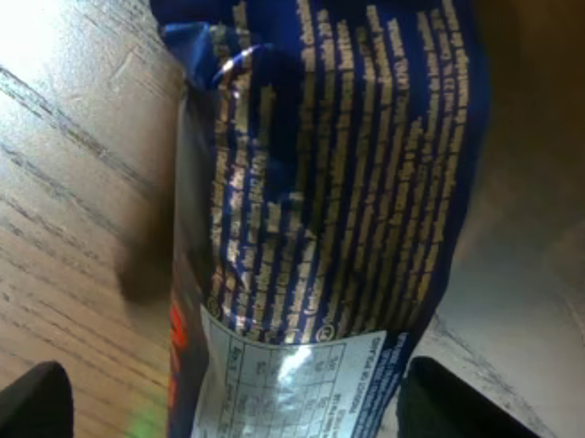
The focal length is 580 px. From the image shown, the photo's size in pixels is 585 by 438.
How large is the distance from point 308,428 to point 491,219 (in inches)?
1.70

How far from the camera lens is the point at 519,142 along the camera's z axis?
87 mm

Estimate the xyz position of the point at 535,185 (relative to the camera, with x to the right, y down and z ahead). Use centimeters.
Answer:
(3.7, -0.5, 9.2)

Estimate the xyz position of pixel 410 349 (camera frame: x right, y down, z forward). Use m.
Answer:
(0.016, 0.017, 0.080)

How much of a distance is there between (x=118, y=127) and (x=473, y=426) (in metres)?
0.063

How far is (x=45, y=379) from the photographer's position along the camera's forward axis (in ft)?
0.270

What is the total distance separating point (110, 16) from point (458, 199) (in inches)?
1.94

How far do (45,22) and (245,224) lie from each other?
0.041 meters

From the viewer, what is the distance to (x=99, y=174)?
0.090 metres

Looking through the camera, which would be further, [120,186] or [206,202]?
[120,186]

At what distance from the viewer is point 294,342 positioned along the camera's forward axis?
72mm

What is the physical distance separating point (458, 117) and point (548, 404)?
92 millimetres

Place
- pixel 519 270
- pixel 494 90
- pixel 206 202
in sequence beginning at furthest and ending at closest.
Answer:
pixel 519 270 → pixel 494 90 → pixel 206 202

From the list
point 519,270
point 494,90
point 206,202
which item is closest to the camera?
point 206,202

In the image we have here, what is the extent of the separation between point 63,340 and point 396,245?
80mm

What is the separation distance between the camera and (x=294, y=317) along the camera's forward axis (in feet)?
0.226

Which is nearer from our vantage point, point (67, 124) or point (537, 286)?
point (67, 124)

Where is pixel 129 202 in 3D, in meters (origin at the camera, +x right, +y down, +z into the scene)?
(-0.027, -0.003, 0.093)

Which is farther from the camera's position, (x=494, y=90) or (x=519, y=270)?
(x=519, y=270)

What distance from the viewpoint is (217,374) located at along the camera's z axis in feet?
0.257

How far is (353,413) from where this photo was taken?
8.4cm

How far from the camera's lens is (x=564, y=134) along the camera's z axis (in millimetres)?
86

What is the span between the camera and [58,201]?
0.093 metres
